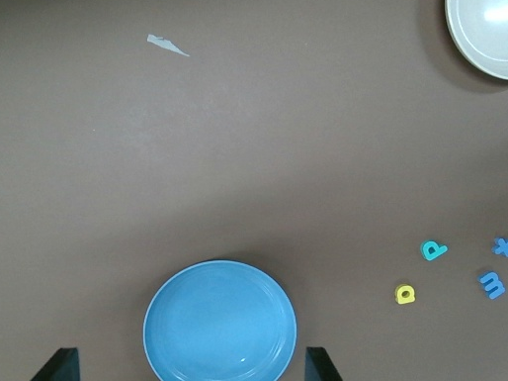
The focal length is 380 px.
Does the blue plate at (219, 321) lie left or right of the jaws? right
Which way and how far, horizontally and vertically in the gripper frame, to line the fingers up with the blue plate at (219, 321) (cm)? right 1.3cm and down 11.4cm
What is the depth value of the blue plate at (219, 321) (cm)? 50.9cm
